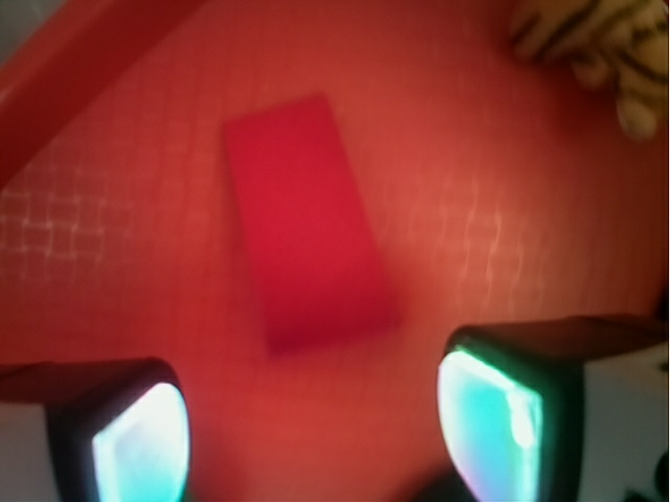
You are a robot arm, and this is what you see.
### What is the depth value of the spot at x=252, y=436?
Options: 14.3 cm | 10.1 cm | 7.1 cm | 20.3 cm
10.1 cm

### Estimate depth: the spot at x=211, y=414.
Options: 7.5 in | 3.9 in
3.9 in

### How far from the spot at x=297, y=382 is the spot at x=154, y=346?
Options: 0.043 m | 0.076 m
0.043 m

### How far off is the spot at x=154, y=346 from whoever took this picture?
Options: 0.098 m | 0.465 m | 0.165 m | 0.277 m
0.098 m

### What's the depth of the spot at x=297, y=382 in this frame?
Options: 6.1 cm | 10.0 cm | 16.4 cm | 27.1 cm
10.0 cm

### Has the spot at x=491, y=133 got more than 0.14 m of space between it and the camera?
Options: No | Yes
No

